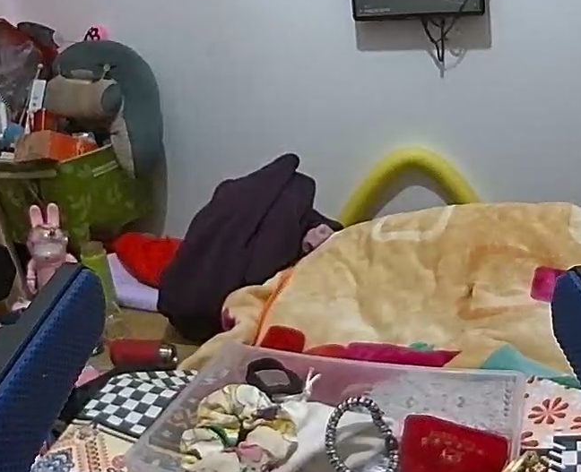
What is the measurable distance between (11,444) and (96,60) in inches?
79.31

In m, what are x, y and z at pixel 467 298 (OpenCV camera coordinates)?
(0.278, 0.107, 0.853)

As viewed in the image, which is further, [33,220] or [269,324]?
[33,220]

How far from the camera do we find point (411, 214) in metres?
1.038

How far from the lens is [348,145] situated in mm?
1769

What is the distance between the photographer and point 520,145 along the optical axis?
156.7 cm

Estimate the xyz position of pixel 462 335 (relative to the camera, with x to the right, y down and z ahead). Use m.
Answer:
(0.241, 0.149, 0.763)

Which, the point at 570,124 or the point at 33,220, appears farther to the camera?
the point at 570,124

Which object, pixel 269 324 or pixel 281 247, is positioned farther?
pixel 281 247

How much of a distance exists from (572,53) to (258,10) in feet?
3.293

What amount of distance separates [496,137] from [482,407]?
1295 millimetres

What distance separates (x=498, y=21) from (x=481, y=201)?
563 mm

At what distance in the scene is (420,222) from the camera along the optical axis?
100.3cm

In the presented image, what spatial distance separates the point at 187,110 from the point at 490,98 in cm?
104.6

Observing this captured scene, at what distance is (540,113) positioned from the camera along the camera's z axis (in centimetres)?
150.6

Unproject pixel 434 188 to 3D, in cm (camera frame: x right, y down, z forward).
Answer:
(45.2, -14.3, 170.7)

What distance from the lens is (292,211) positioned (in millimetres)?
1150

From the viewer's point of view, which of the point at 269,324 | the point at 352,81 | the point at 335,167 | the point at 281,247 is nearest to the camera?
the point at 269,324

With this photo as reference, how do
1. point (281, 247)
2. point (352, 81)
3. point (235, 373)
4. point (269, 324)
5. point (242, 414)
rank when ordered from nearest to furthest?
point (242, 414) → point (235, 373) → point (269, 324) → point (281, 247) → point (352, 81)

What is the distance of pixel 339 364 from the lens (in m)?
0.448

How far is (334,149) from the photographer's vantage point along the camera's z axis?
5.873 ft

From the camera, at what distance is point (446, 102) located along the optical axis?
159.9 cm

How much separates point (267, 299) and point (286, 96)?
0.996 meters
